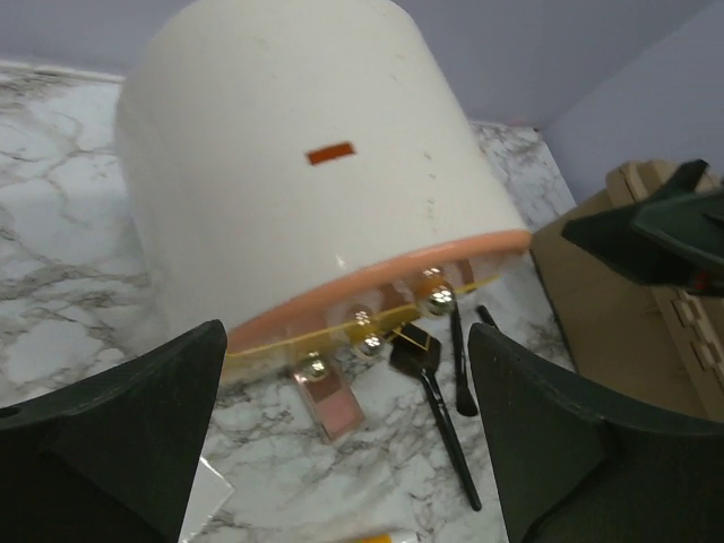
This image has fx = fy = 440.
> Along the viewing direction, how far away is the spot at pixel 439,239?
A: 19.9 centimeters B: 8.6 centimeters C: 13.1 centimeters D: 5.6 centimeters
A
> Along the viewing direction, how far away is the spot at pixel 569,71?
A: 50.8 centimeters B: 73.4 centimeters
B
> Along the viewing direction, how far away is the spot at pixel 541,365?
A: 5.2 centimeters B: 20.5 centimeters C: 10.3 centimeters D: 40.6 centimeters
C
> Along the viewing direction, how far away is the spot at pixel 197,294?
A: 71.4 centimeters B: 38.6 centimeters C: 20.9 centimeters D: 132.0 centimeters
C
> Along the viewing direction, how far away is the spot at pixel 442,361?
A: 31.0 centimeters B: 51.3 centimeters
B
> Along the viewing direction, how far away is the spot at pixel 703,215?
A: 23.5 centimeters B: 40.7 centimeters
A
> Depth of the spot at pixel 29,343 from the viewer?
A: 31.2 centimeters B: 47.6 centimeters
A
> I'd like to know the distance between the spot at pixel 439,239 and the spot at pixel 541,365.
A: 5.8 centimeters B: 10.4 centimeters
B
